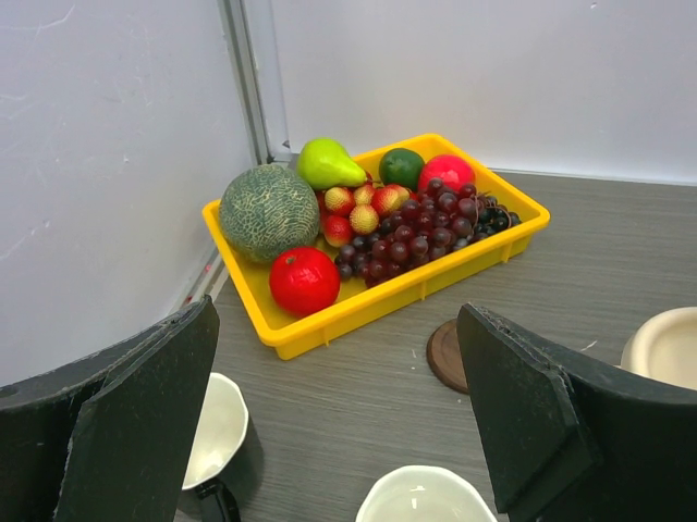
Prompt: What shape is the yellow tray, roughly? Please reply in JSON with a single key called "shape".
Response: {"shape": "rectangular"}

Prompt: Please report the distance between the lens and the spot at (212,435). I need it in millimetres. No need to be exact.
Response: About 348 millimetres.

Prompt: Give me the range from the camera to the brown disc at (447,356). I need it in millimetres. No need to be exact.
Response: About 433 millimetres.

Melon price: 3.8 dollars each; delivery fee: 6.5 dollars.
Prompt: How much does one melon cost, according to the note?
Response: 3.8 dollars

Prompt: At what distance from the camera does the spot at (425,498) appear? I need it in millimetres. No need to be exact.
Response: About 261 millimetres.

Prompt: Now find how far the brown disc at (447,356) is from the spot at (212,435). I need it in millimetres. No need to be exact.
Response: About 232 millimetres.

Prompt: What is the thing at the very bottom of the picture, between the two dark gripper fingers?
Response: It is a white cup or bowl, only partly in view.

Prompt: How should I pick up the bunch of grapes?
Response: Gently, without squeezing the grapes.

